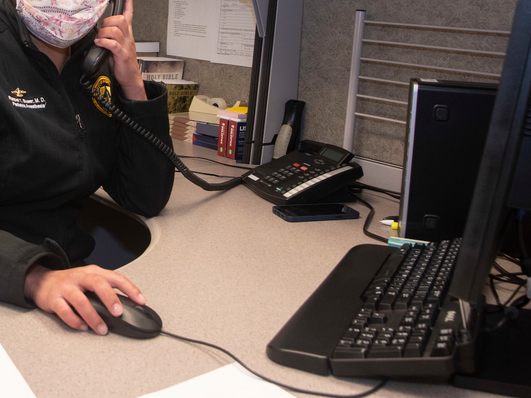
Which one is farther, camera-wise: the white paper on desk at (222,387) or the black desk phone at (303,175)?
the black desk phone
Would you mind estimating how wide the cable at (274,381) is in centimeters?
0.4 centimeters
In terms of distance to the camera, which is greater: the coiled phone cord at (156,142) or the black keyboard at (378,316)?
the coiled phone cord
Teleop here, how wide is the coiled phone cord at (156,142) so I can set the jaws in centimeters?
1.1 centimeters
